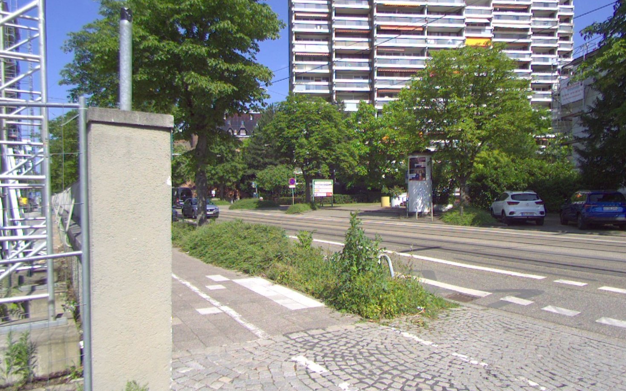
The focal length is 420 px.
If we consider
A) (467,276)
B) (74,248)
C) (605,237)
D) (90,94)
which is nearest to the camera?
(74,248)

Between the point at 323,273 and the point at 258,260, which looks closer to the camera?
the point at 323,273

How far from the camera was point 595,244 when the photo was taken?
11.7 meters

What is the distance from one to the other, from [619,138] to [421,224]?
1033 cm

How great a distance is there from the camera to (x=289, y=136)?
38.3m

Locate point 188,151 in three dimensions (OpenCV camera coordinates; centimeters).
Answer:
(-415, -141, 1409)

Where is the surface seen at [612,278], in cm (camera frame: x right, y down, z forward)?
(539, 144, 750)

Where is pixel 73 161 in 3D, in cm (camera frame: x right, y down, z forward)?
(-146, -20, 258)

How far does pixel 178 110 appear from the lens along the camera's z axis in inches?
532

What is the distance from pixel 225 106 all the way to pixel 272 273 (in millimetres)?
7804

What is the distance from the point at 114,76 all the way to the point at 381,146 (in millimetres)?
45475

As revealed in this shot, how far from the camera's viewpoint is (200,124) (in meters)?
14.5

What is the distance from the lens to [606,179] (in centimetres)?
2264

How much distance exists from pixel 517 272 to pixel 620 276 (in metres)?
1.68

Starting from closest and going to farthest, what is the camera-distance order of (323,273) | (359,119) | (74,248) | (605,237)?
(74,248), (323,273), (605,237), (359,119)

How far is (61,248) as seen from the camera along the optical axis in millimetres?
2466

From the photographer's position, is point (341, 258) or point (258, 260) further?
point (258, 260)

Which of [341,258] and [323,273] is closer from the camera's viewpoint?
[341,258]

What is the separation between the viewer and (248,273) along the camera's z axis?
26.6ft

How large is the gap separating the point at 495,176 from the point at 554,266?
2143 centimetres

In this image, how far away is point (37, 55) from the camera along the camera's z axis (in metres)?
3.60

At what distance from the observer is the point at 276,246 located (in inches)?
348

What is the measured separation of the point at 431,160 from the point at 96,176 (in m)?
28.4
